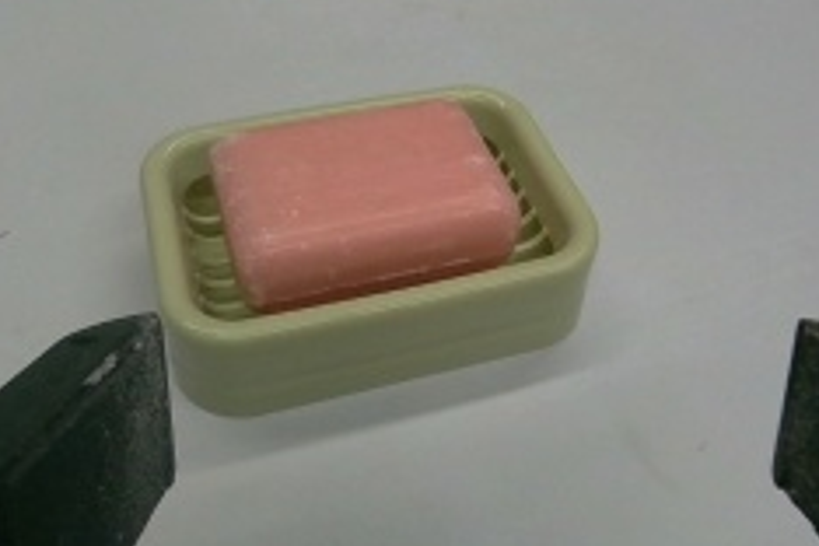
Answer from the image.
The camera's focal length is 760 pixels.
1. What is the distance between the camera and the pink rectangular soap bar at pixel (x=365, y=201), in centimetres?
approx. 19.6 centimetres
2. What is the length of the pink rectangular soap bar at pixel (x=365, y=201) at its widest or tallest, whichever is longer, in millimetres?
approx. 75 millimetres
